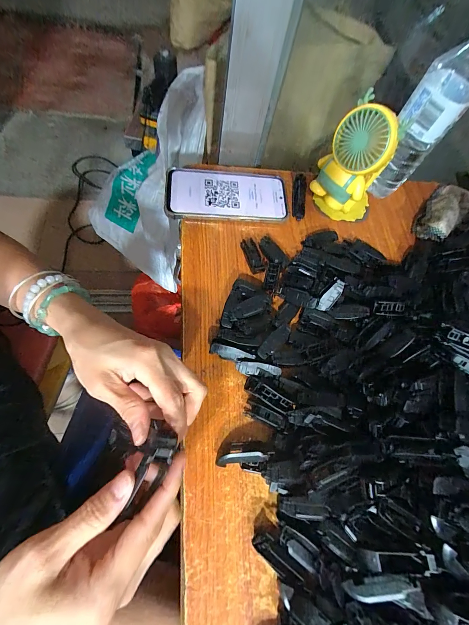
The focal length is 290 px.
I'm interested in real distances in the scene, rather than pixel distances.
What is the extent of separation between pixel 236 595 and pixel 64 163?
54.92 inches

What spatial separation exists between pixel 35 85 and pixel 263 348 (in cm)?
166.4

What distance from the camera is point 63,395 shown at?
0.82 m

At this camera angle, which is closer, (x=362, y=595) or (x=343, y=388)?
(x=362, y=595)

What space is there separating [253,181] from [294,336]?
0.769 ft

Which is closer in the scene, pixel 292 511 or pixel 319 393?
pixel 292 511

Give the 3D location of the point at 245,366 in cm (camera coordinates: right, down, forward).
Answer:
(1.3, 5.7, 30.5)

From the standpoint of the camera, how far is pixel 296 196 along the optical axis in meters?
0.41

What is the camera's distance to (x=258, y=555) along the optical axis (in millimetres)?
259

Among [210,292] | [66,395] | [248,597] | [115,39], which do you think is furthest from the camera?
[115,39]

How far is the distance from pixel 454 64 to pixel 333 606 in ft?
1.85

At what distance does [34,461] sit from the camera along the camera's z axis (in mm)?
313

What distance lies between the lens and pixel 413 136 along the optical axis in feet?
1.16

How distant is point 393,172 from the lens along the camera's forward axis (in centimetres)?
40.3

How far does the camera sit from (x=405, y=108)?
354 millimetres

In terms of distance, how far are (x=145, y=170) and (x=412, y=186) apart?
56.8 centimetres

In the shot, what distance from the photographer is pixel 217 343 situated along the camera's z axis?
1.010ft

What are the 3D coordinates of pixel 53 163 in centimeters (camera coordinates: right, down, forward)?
(-71.9, -59.4, 114.9)

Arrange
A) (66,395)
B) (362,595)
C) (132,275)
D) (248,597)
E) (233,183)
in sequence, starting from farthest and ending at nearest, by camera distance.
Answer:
1. (132,275)
2. (66,395)
3. (233,183)
4. (248,597)
5. (362,595)

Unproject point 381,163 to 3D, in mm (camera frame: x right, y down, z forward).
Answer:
(162, -164, 308)

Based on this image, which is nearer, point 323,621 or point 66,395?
point 323,621

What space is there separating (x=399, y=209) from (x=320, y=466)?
0.41 metres

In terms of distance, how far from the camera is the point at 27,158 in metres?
1.15
